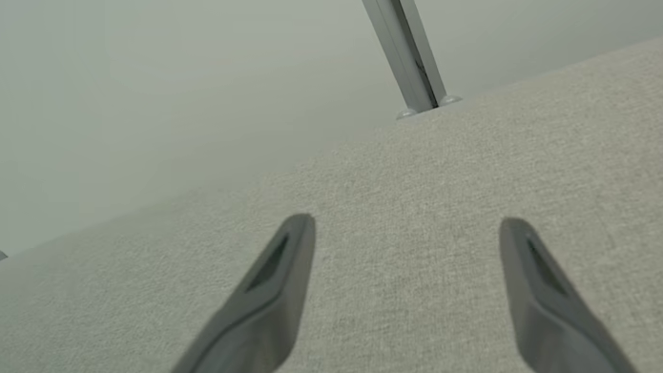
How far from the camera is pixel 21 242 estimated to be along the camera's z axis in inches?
43.46

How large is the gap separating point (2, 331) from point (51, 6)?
0.522m

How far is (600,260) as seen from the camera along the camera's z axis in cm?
18.4

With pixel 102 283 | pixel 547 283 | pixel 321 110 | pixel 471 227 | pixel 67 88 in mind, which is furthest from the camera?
pixel 67 88

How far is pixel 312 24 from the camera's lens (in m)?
0.676

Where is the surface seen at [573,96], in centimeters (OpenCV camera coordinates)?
(17.2, -6.5, 31.1)

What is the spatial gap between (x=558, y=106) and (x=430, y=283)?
17.6cm

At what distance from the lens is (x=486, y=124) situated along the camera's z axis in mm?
333

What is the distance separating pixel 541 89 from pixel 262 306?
1.113 ft

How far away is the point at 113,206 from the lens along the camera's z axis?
0.960 metres

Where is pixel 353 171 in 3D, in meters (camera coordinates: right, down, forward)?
(0.017, -0.012, 0.360)

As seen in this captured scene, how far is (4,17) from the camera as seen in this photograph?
773 mm

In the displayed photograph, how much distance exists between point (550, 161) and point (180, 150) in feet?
2.310

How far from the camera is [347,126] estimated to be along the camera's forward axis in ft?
2.466

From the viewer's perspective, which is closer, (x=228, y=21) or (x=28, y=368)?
(x=28, y=368)

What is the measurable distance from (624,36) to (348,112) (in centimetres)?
41.0

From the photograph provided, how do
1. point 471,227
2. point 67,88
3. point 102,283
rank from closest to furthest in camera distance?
point 471,227
point 102,283
point 67,88

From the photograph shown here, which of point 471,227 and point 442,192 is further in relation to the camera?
point 442,192

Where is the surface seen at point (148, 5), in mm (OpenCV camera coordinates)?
(-255, -255, 712)

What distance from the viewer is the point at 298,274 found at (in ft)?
0.303

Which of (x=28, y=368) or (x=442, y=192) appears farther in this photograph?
(x=28, y=368)

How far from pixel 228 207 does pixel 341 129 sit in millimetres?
374

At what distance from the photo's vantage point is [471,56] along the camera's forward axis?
649 mm
